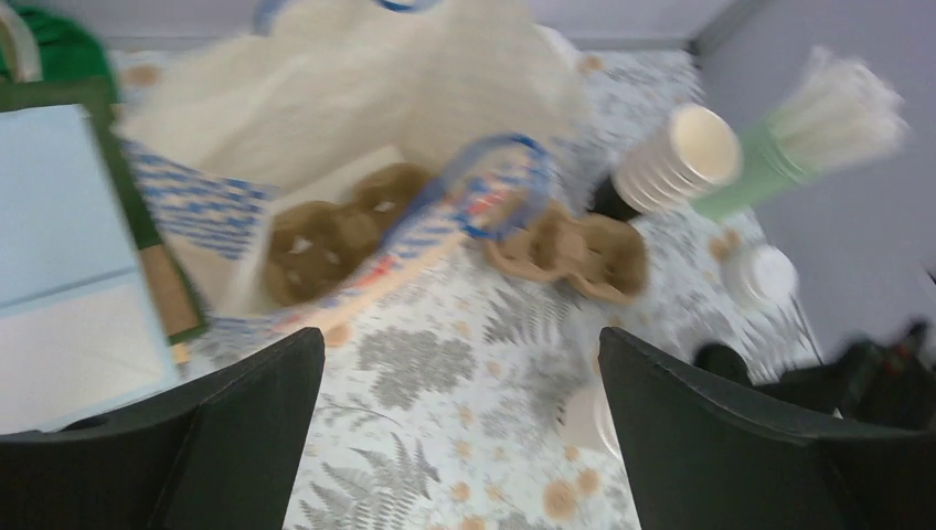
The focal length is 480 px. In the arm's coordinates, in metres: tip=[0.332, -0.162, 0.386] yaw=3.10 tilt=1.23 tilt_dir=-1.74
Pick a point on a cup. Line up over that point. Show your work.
Cup: pixel (583, 414)
Going straight down, the gripper lands at: (343, 402)
Error right in the image ≈ 0.229 m
Error up in the image ≈ -0.012 m
Image right, in the arm's axes = (cos(yaw), sin(yaw)) = (cos(3.10), sin(3.10)) = (-0.999, 0.042)
Image up, in the arm's axes = (-sin(yaw), cos(yaw)) = (-0.042, -0.999)
Move = error right * image right + error up * image up = 0.229 * (-0.999, 0.042) + (-0.012) * (-0.042, -0.999) = (-0.228, 0.022) m
Goal = tip + move = (0.332, -0.162) + (-0.228, 0.022) = (0.104, -0.140) m
Distance to move = sqrt((-0.228)^2 + 0.022^2) = 0.229 m
Lined up already (within 0.02 m)? 0.229 >= 0.02, so no
